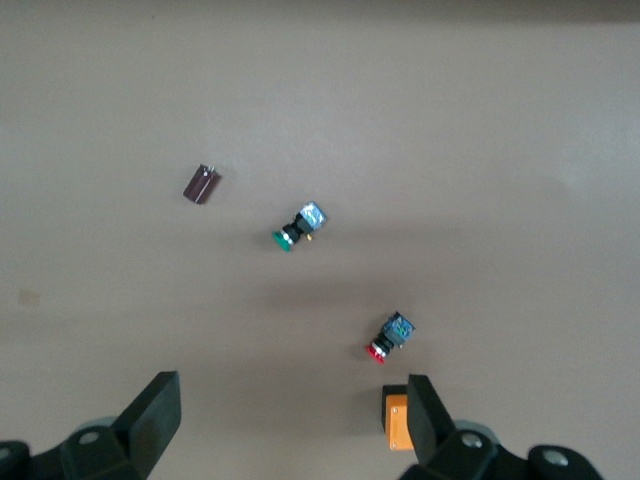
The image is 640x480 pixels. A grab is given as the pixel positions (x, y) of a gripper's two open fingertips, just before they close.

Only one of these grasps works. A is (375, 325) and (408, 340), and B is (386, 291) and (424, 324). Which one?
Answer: A

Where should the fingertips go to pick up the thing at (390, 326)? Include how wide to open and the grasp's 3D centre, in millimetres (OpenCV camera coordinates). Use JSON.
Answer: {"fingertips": [[375, 325], [403, 346]], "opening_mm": 59, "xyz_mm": [105, 148, 606]}

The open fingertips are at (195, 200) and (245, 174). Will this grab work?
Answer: No

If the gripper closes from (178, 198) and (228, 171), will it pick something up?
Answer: Yes

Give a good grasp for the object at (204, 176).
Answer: [[188, 175], [218, 193]]

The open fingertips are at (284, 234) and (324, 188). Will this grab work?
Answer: No

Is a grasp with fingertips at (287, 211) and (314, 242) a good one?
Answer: Yes

